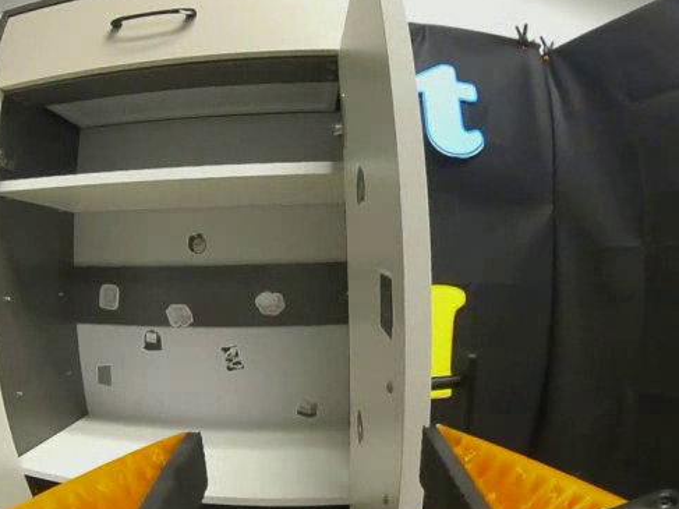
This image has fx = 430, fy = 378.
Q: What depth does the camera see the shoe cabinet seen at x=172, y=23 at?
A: Close to 364 mm.
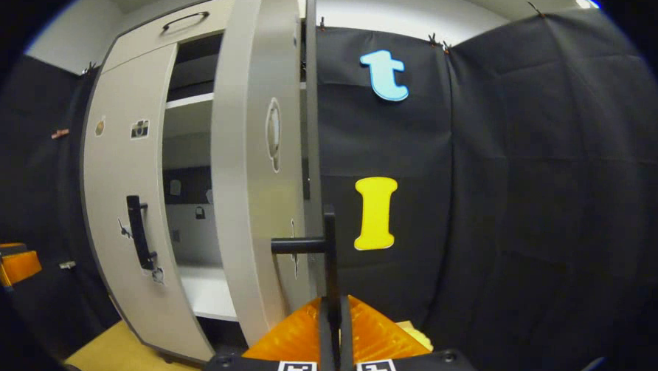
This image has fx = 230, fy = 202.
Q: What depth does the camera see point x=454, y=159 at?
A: Close to 735 mm.
